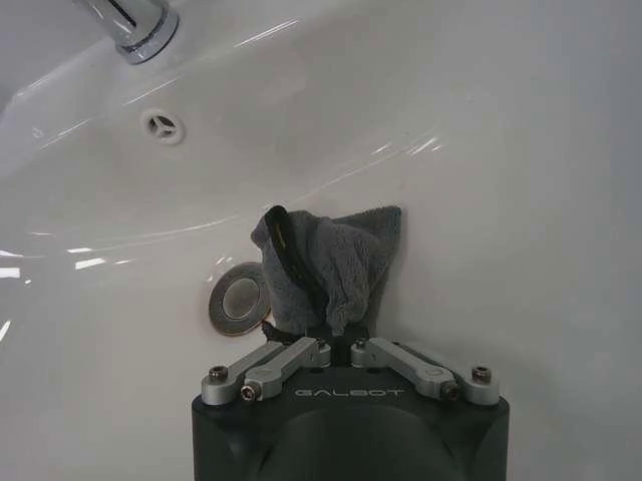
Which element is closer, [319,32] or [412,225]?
[319,32]

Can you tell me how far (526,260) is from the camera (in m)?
0.205

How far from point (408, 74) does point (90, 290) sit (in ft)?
1.018

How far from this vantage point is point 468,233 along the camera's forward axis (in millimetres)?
221

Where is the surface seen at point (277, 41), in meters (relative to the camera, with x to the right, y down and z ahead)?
(-0.021, -0.112, 0.214)

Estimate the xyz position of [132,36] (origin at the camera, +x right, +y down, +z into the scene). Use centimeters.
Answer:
(-12.0, -13.7, 25.4)

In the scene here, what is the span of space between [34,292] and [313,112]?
0.301 meters

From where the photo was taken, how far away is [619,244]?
18.6cm

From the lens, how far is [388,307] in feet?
0.776

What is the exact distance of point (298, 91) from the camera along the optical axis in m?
0.231

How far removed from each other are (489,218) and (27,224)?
36.9 centimetres

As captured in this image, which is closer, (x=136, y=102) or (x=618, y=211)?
(x=618, y=211)

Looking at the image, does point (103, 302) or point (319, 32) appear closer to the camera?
point (319, 32)

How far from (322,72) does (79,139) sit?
0.182 m

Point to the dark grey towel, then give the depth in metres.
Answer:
[336,256], 0.209 metres

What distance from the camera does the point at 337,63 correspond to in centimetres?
21.6

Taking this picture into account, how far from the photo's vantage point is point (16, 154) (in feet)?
0.983

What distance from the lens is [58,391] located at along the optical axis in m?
0.329

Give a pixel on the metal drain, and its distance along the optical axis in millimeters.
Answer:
(239,299), 296 millimeters
